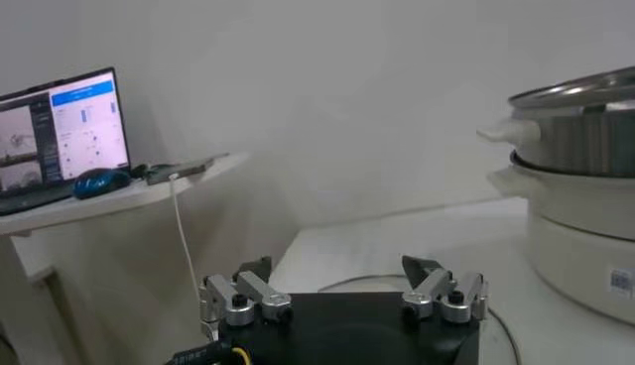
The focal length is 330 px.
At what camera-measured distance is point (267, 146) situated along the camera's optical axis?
76.8 centimetres

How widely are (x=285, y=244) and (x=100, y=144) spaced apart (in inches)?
18.99

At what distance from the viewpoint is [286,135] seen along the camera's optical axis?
751 mm

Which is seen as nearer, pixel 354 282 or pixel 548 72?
pixel 354 282

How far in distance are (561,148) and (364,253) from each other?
13.72 inches

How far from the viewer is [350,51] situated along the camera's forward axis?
0.677m

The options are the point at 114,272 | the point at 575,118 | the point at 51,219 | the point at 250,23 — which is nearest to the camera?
the point at 575,118

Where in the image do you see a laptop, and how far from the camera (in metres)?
[59,131], 0.746 metres

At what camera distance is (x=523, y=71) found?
62.1 cm

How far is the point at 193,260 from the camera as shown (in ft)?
2.910

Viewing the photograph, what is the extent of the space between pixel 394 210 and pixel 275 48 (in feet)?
1.465

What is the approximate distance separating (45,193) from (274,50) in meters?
0.539

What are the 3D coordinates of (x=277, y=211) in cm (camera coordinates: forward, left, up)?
(80.3, 10.6, -6.4)

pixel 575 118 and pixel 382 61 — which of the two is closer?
pixel 575 118

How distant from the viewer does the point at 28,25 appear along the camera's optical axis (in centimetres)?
82.4

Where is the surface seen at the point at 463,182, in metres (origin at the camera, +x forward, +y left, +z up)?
(0.696, -0.306, 0.008)

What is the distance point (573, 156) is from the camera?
0.296 m

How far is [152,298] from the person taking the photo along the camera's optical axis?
0.946 meters
